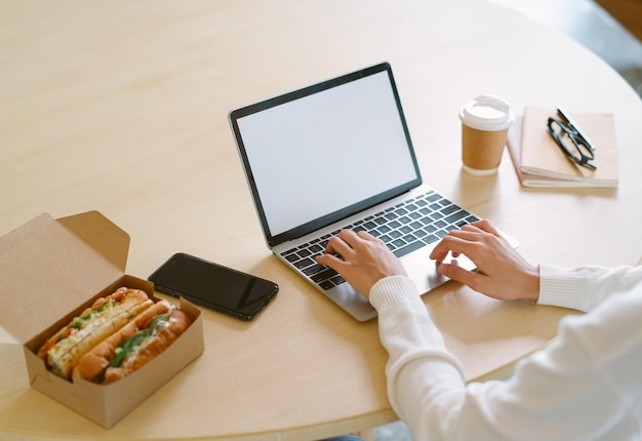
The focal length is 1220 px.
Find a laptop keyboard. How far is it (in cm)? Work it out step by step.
Position in the image: (392, 230)
Opposite edges: (293, 265), (464, 209)
Apparent size = √((464 − 293)² + (265 − 209)²) = 180 px
True size ≈ 23.4 cm
Depth = focal length × true size ÷ apparent size = 1220 × 23.4 ÷ 180 = 158.6 cm
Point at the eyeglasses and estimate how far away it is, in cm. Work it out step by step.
Position in the image: (571, 139)
Opposite edges: (554, 118), (594, 169)
Apparent size = √((594 − 554)² + (169 − 118)²) = 65 px
True size ≈ 9.3 cm
Depth = focal length × true size ÷ apparent size = 1220 × 9.3 ÷ 65 = 174.6 cm
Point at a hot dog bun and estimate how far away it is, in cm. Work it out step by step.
Position in the image: (133, 345)
Opposite edges: (74, 375), (184, 313)
Apparent size = √((184 − 74)² + (375 − 313)²) = 126 px
True size ≈ 14.0 cm
Depth = focal length × true size ÷ apparent size = 1220 × 14.0 ÷ 126 = 135.6 cm
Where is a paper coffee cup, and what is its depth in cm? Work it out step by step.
Position in the image: (484, 133)
Opposite edges: (478, 174), (490, 95)
Apparent size = √((490 − 478)² + (174 − 95)²) = 80 px
True size ≈ 11.0 cm
Depth = focal length × true size ÷ apparent size = 1220 × 11.0 ÷ 80 = 167.8 cm
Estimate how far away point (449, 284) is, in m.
1.499
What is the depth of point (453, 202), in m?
1.635
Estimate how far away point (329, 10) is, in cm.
213.8
